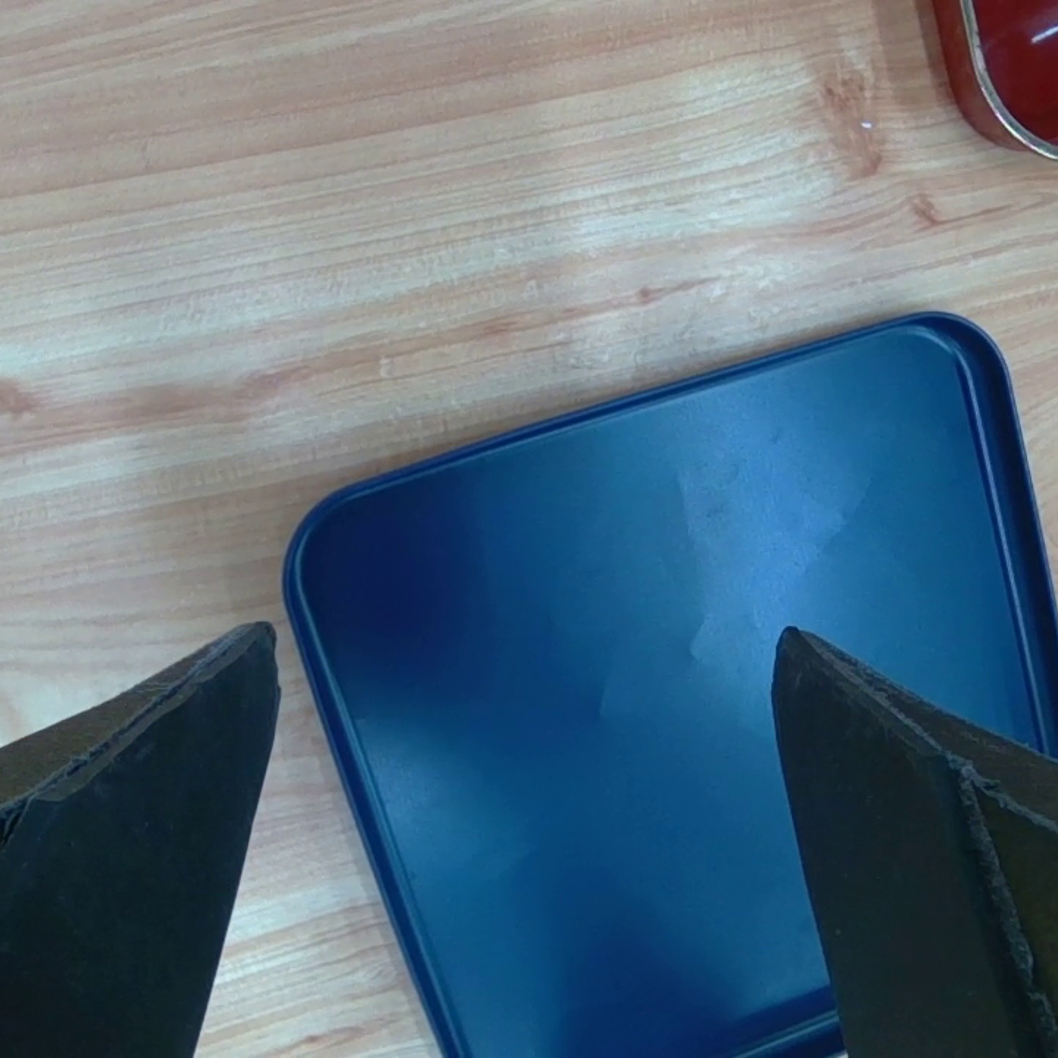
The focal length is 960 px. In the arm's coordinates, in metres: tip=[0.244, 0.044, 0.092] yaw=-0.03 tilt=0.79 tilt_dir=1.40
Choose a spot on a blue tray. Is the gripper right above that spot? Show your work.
Blue tray: at (551, 585)
Where the gripper would land: (476, 581)
Offset right in the image ≈ 0.019 m
Offset up in the image ≈ -0.001 m
Image right, in the arm's axes = (cos(yaw), sin(yaw)) = (cos(-0.03), sin(-0.03)) = (1.000, -0.030)
Image up, in the arm's axes = (-sin(yaw), cos(yaw)) = (0.030, 1.000)
Move = offset right × image right + offset up × image up = 0.019 × (1.000, -0.030) + (-0.001) × (0.030, 1.000) = (0.019, -0.002) m
Target = tip + move = (0.244, 0.044) + (0.019, -0.002) = (0.263, 0.042) m
Distance to move = √(0.019² + (-0.002)²) = 0.019 m
Lined up (within 0.02 m)? 0.019 < 0.02, so yes
